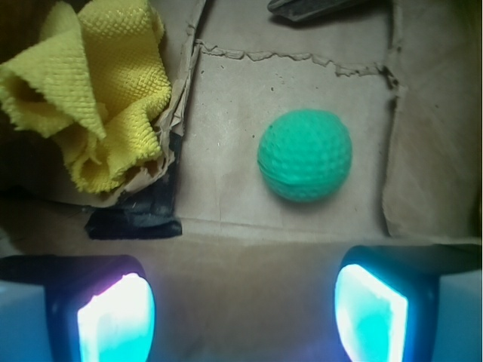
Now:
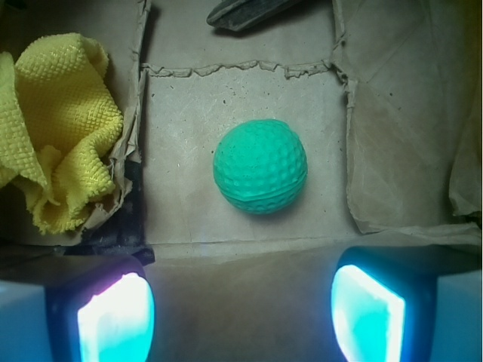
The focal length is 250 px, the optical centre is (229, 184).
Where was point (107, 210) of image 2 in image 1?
[152, 175]
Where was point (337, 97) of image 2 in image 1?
[384, 101]
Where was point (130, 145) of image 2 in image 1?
[176, 116]
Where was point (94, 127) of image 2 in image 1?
[143, 93]
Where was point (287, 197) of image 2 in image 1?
[330, 188]
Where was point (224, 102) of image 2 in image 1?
[272, 89]
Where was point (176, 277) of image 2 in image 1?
[203, 253]
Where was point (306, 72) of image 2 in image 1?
[356, 72]
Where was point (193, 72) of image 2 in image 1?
[246, 55]
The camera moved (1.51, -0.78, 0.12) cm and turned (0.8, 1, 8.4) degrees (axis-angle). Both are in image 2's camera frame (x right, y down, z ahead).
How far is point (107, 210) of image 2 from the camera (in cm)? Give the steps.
Same point in image 1: (152, 175)
Lens distortion: small
Corrected for the turn = (152, 175) rotated by (-0.8, -1, -8.4) degrees = (147, 190)
Shift in x = 147 - 107 = 40 px
Pixels from centre = 147 - 229 = -82 px
Depth = (focal length · move right - pixels from centre · move ahead) / shift = (250 · 1.51 - (-82) · 0.12) / 40 = (377.5 - (-9.84)) / 40 = 387.34 / 40 = 9.7 cm
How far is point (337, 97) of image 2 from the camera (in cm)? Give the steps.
Same point in image 1: (384, 101)
Lens distortion: too large to triangulate
Depth by eye ≈ 12.0 cm
